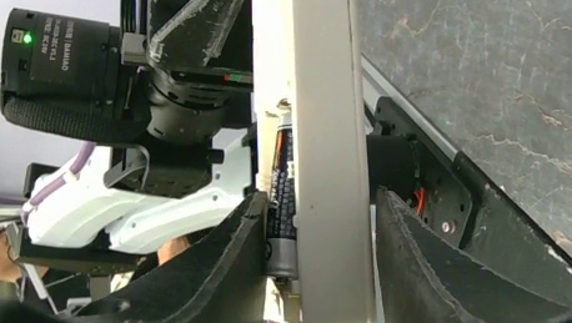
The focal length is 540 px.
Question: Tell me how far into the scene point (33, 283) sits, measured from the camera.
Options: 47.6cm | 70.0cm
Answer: 70.0cm

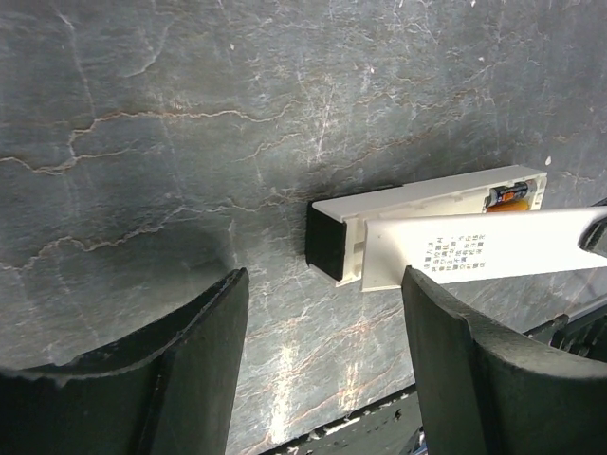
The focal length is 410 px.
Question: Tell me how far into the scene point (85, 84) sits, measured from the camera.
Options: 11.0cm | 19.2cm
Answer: 11.0cm

